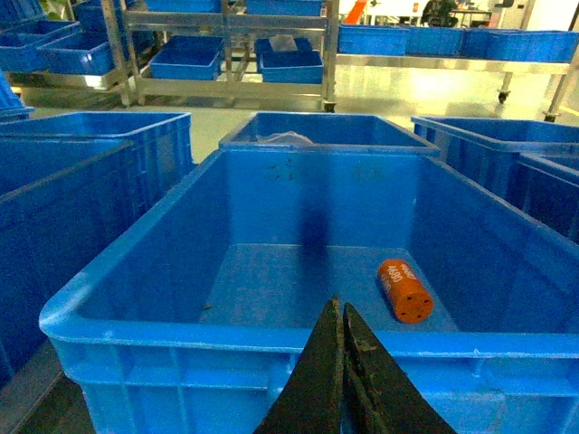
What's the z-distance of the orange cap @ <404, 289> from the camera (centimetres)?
Roughly 41.1 centimetres.
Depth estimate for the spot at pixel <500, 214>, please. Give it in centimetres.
Maybe 34.4 centimetres.
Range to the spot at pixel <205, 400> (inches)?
Its depth is about 7.0 inches.
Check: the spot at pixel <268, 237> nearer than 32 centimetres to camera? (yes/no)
no
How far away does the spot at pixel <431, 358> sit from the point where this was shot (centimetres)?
Depth: 16.5 centimetres.
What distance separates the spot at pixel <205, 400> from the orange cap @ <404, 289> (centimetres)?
Best guess: 28.9 centimetres.
